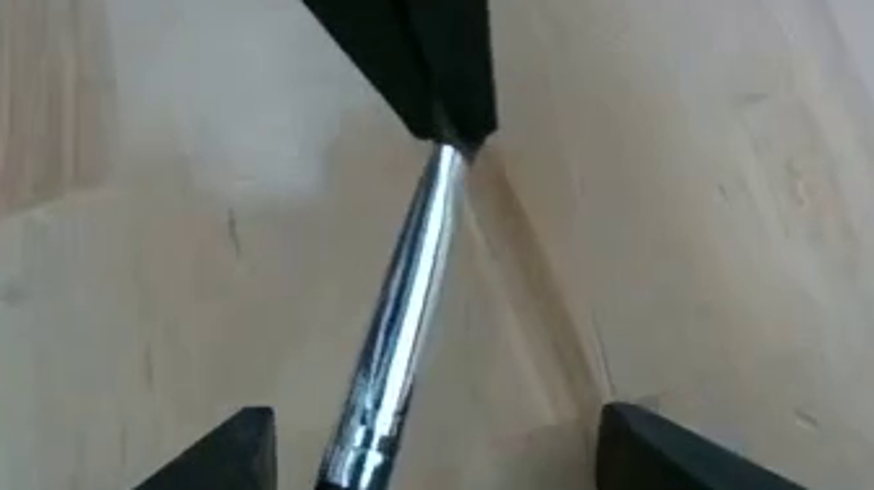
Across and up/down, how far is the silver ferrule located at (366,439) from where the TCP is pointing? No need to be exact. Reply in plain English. The offset is 1 centimeter left and 1 centimeter up.
